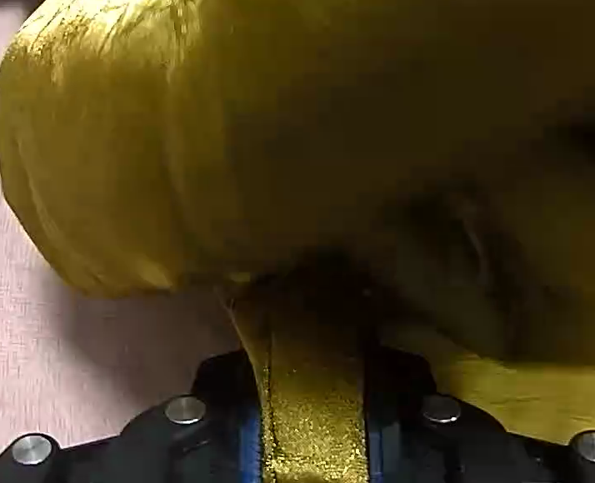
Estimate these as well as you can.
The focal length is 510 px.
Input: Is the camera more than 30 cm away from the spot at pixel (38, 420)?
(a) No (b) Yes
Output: (a) No
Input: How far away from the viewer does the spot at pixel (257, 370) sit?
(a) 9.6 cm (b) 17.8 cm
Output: (a) 9.6 cm
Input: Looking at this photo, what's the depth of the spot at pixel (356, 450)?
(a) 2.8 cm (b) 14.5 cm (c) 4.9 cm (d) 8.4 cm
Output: (d) 8.4 cm
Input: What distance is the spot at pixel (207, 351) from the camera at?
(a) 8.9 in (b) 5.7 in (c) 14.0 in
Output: (b) 5.7 in
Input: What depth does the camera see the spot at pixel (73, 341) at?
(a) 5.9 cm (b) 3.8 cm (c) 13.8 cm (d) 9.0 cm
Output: (c) 13.8 cm
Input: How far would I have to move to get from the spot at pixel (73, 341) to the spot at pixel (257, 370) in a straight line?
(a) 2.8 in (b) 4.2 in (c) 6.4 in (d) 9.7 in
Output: (a) 2.8 in
